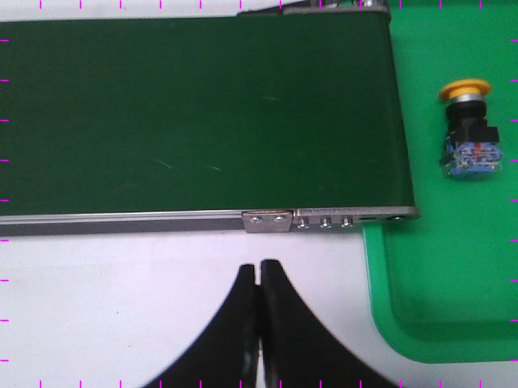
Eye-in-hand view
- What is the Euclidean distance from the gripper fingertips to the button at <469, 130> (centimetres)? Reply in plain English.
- Close to 25.9 centimetres.
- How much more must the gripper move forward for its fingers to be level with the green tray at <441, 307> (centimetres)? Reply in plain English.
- Estimated 15.3 centimetres.
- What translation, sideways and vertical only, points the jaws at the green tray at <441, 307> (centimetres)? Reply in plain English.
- I'd say 13.5 centimetres right and 12.2 centimetres down.
